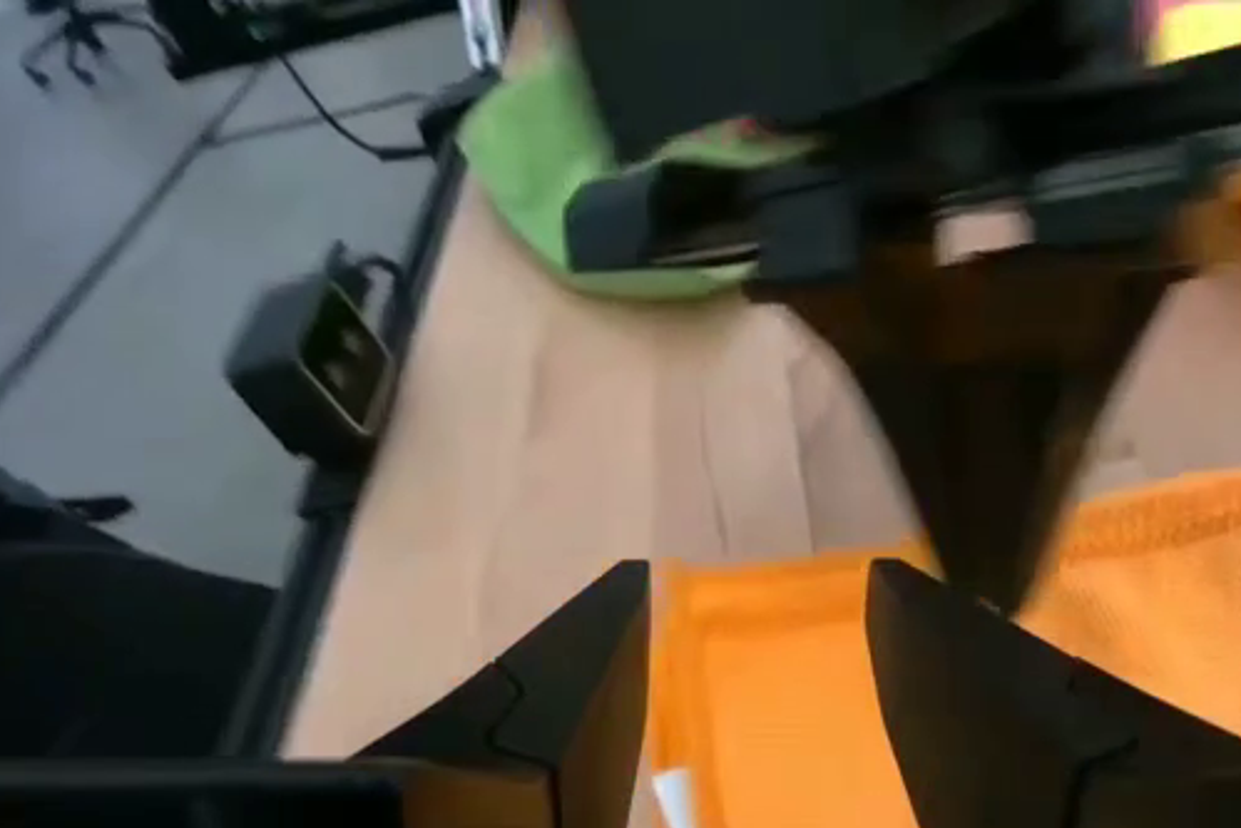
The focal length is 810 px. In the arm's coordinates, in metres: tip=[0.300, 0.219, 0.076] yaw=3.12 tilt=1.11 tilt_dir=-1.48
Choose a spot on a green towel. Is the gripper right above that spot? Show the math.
Green towel: pixel (533, 140)
Spot straight below the gripper: (842, 824)
Error right in the image: about -0.106 m
Error up in the image: about 0.301 m
Image right, in the arm's axes = (cos(yaw), sin(yaw)) = (cos(3.12), sin(3.12)) = (-1.000, 0.022)
Image up, in the arm's axes = (-sin(yaw), cos(yaw)) = (-0.022, -1.000)
Move = error right * image right + error up * image up = -0.106 * (-1.000, 0.022) + 0.301 * (-0.022, -1.000) = (0.099, -0.303) m
New position = tip + move = (0.300, 0.219) + (0.099, -0.303) = (0.399, -0.084) m
Distance to move = sqrt(0.099^2 + (-0.303)^2) = 0.319 m
Lined up (within 0.02 m)? 0.319 >= 0.02, so no
